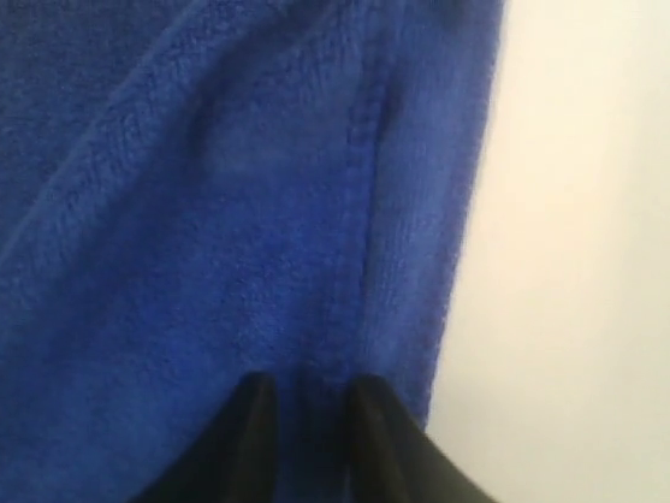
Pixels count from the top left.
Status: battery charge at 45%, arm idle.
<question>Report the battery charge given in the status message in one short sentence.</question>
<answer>The battery charge is at 45%.</answer>
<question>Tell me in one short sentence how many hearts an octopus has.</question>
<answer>An octopus has three hearts.</answer>
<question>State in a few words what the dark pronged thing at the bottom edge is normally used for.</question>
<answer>Gripping and picking things up</answer>
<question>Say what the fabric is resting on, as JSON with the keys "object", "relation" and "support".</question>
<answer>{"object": "blue fabric", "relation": "on", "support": "pale surface"}</answer>
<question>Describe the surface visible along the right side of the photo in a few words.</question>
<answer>A plain, pale cream surface</answer>
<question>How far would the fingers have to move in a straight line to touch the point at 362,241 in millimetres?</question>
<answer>The point at 362,241 is 38 mm away.</answer>
